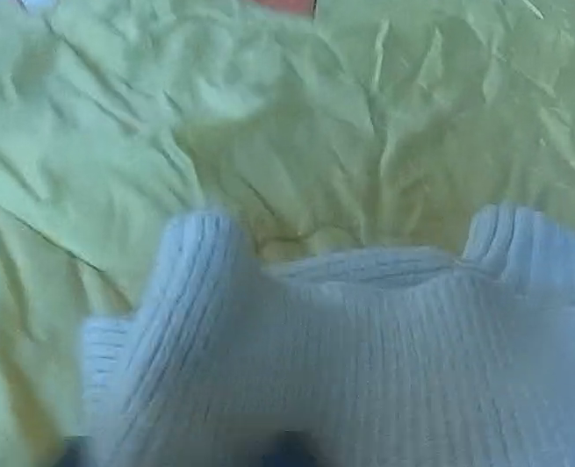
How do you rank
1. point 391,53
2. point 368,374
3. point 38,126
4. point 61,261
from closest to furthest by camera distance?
point 368,374
point 61,261
point 38,126
point 391,53

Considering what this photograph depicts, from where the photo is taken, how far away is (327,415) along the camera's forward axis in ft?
0.523

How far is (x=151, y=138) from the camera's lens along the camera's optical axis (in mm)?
269

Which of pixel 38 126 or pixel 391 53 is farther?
pixel 391 53

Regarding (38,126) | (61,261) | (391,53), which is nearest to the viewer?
(61,261)

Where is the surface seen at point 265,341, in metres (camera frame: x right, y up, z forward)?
(-0.006, -0.028, 0.172)

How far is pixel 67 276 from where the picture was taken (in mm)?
212

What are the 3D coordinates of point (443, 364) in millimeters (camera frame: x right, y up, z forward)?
(45, -36, 180)

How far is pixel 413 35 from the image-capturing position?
15.75 inches

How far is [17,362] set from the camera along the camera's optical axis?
182mm

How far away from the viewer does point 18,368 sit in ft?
0.594

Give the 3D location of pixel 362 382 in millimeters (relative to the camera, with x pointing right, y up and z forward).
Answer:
(21, -39, 171)

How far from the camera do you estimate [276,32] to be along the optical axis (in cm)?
36.6

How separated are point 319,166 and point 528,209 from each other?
0.091m

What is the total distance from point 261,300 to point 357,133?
0.146m

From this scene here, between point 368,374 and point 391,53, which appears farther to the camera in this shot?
point 391,53

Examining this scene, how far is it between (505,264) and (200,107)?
149mm

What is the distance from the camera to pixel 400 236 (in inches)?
10.20

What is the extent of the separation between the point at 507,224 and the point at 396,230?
1.86 inches

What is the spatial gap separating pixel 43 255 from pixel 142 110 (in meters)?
0.094

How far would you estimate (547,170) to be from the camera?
0.321 m

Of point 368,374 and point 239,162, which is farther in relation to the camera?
point 239,162

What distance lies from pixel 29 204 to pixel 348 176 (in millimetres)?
132
